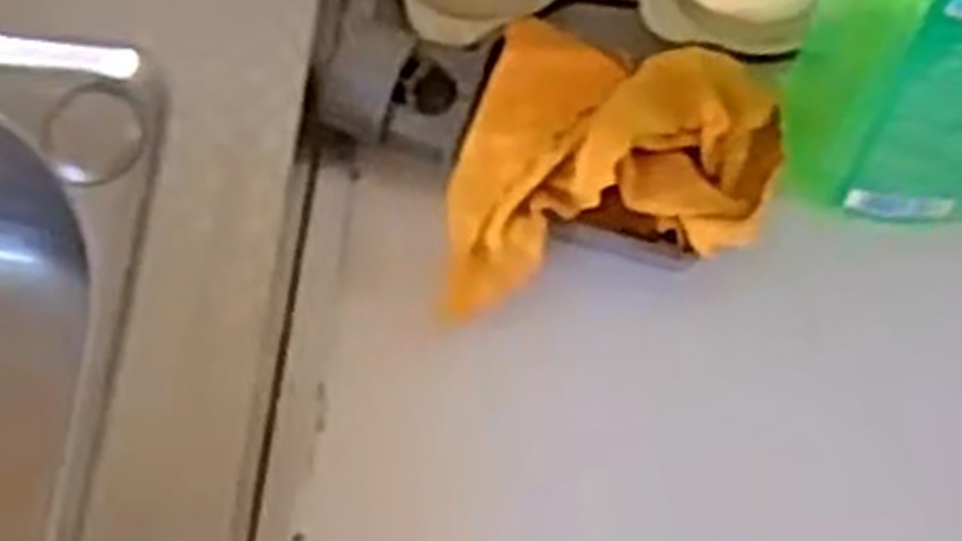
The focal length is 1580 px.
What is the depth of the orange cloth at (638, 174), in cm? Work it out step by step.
Edge pixels: (450, 170), (779, 170)
True size ≈ 12.6 cm
Size in the image = 779 - 450 = 329 px
Depth = focal length · true size / size in the image = 1580 · 12.6 / 329 = 60.5 cm
